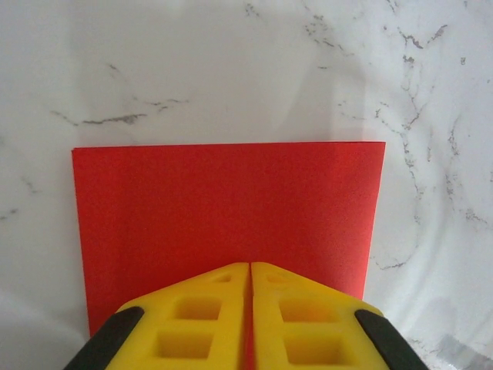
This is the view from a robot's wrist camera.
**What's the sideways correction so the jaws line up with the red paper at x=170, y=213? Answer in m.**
0.019 meters left

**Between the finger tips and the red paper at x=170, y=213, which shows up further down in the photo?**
the finger tips

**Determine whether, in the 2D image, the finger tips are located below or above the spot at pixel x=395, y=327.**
above

